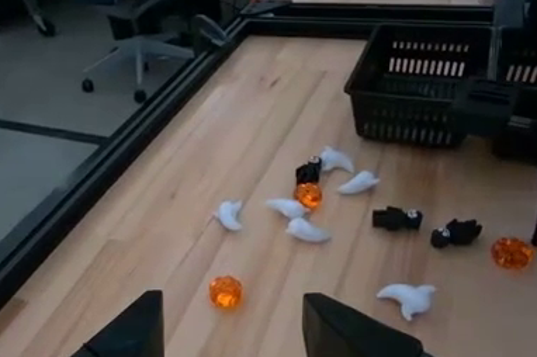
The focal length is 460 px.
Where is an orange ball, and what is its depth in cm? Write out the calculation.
Position in the image: (510, 249)
Edges: (491, 253), (533, 253)
Size in the image = 533 - 491 = 42 px
Real size ≈ 2.7 cm
Depth = focal length · real size / size in the image = 460 · 2.7 / 42 = 29.6 cm
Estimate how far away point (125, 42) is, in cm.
267.7
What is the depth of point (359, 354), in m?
0.079
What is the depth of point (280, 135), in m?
0.449
